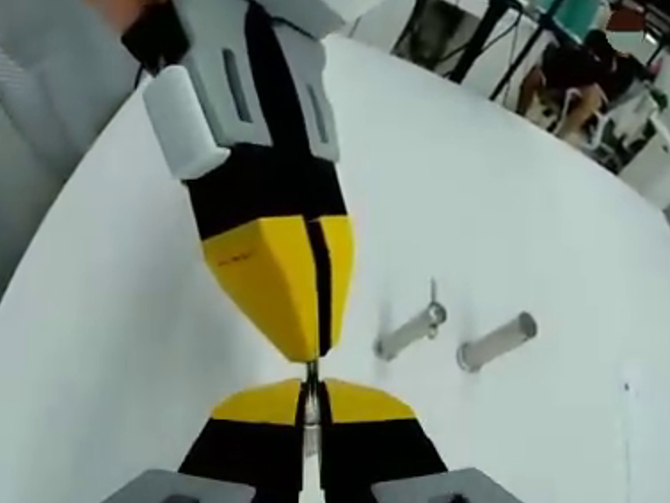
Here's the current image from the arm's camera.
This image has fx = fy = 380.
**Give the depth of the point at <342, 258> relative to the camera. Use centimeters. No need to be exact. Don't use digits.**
Thirteen centimetres

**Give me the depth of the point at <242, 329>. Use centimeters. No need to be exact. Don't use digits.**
Twenty-two centimetres

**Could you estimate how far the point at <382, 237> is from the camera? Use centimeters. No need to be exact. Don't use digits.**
Thirty centimetres

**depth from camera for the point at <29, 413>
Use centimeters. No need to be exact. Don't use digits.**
Fourteen centimetres

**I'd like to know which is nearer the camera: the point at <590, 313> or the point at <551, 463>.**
The point at <551, 463>

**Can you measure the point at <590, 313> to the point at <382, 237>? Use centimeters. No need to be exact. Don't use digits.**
Twenty-eight centimetres

